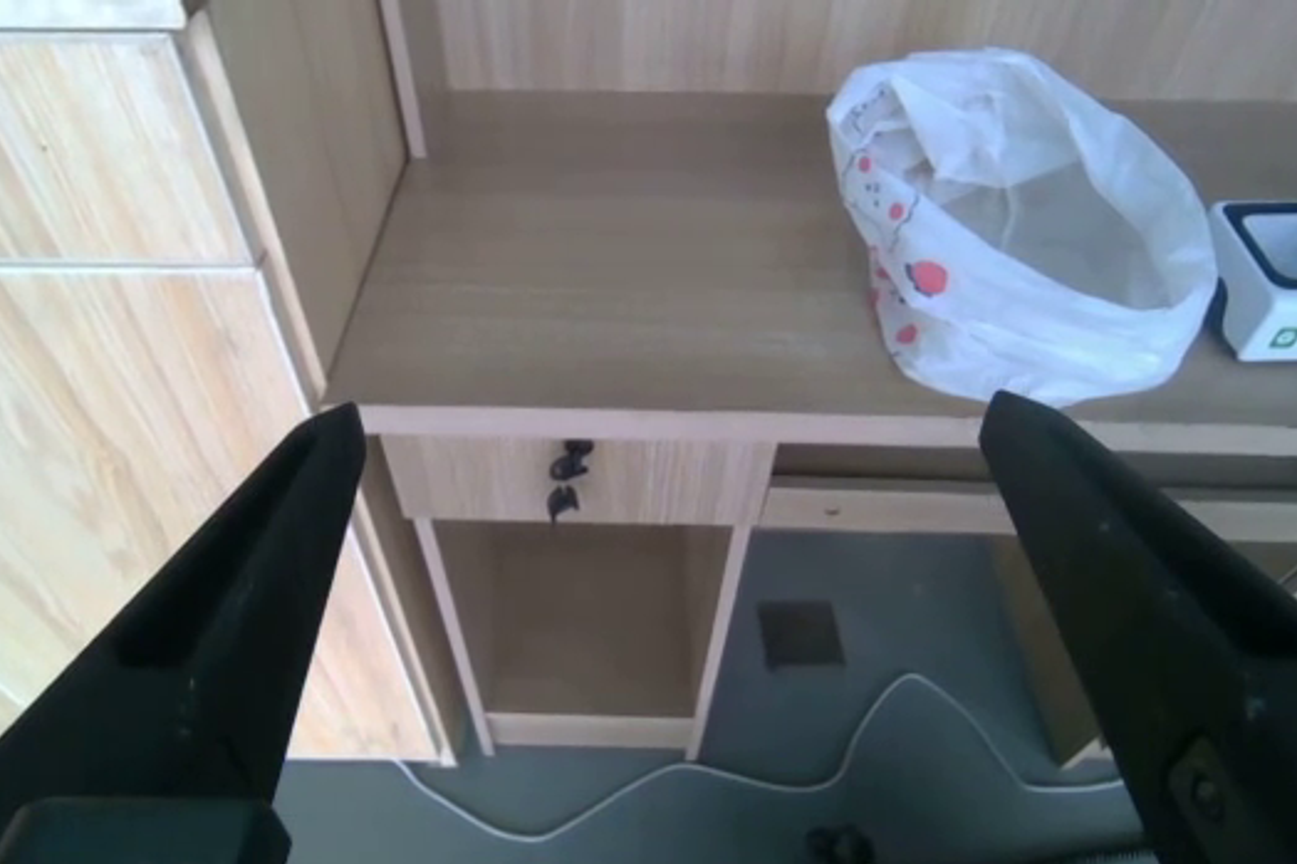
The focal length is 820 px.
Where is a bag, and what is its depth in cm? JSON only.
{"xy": [1016, 224], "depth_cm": 68.7}
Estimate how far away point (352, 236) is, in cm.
60.5
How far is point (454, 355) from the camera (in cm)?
58.5
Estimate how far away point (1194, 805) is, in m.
0.085
